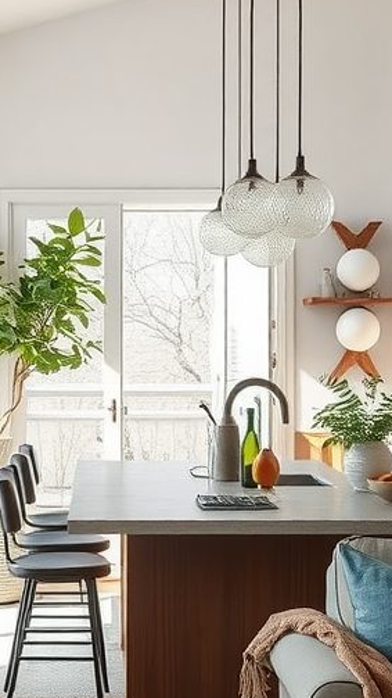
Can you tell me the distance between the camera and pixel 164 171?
24.3ft

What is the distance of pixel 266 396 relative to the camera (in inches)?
298

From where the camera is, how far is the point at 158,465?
5.39 m

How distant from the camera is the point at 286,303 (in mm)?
7477

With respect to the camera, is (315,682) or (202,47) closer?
(315,682)

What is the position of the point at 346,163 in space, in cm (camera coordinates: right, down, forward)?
(89, -110, 752)

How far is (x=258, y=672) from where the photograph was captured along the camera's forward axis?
3250 millimetres

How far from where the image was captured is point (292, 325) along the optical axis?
7.47 meters

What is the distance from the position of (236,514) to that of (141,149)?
12.6 feet

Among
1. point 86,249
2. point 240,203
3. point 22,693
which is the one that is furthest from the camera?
point 86,249

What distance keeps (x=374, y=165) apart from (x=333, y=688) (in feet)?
17.1

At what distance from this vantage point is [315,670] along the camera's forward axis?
2800 millimetres

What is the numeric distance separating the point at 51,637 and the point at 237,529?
2.06 metres

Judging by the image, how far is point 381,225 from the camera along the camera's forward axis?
7517 mm

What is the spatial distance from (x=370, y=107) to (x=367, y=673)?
5.29 meters

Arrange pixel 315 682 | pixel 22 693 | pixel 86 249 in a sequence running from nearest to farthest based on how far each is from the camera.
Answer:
1. pixel 315 682
2. pixel 22 693
3. pixel 86 249

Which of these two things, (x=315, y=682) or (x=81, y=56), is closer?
(x=315, y=682)

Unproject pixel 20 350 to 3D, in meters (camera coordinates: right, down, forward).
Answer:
(-0.94, 0.01, 6.75)

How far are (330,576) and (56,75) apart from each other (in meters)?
4.67

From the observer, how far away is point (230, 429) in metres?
4.79

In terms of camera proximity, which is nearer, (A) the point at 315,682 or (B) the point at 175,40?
(A) the point at 315,682

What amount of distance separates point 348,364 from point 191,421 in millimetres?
997

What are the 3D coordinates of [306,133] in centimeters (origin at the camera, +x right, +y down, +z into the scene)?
(65, -127, 750)
